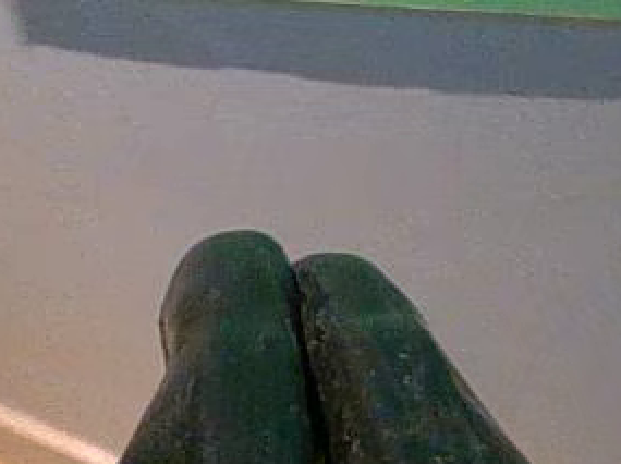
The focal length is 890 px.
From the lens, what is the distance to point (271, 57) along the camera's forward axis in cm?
51.2

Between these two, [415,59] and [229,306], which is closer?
[229,306]

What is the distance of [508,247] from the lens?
517mm

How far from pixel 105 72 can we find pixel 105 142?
61 mm

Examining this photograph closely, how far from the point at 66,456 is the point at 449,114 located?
0.641m

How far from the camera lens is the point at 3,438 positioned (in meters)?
0.975

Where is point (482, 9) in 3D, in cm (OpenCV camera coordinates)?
(8.1, -10.5, 42.5)

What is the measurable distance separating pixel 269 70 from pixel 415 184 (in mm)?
108

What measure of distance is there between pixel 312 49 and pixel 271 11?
1.22 inches

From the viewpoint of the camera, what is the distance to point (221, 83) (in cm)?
54.2

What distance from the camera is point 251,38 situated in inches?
20.06

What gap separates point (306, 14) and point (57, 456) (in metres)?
0.647

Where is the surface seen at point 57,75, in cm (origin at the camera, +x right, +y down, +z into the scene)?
(-17.6, -10.9, 59.7)

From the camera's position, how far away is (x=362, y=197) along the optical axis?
1.786 feet

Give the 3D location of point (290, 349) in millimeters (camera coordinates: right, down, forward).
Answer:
(-2, 10, 76)

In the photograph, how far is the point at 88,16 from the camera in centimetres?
55.0

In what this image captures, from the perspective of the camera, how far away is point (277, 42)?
0.503 metres

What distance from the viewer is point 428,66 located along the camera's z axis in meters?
0.469
